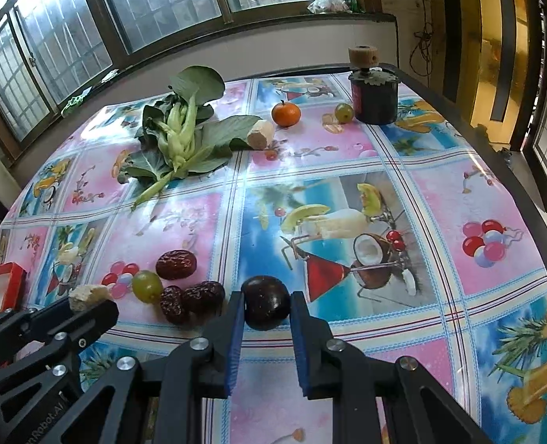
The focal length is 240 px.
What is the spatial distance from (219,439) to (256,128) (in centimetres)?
24.9

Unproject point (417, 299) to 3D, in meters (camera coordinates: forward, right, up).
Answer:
(0.115, 0.083, -0.043)

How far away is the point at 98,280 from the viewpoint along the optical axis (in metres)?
0.170

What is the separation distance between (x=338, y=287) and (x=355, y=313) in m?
0.019

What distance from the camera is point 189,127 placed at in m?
0.245

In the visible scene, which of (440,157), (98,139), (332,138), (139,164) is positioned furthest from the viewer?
(98,139)

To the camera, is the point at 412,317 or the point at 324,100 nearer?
the point at 412,317

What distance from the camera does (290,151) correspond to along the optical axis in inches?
9.00

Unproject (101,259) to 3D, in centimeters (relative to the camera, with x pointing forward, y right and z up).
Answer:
(18.6, -16.2, -3.3)

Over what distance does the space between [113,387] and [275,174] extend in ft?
0.627

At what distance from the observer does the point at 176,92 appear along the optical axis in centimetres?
26.8

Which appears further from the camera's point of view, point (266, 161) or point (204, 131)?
point (204, 131)

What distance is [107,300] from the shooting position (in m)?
0.111

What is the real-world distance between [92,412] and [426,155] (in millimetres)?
270

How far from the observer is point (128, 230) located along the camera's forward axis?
202mm

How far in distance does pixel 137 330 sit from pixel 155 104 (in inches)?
12.32

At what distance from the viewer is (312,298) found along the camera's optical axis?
132 mm

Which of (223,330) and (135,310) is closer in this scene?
(223,330)

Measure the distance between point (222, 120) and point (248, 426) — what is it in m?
0.323

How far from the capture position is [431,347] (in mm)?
96

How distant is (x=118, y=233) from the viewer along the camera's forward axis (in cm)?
20.4

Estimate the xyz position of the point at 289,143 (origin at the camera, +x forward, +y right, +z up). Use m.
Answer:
(0.237, 0.017, 0.080)

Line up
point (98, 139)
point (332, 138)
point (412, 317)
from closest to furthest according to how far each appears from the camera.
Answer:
point (412, 317) < point (332, 138) < point (98, 139)
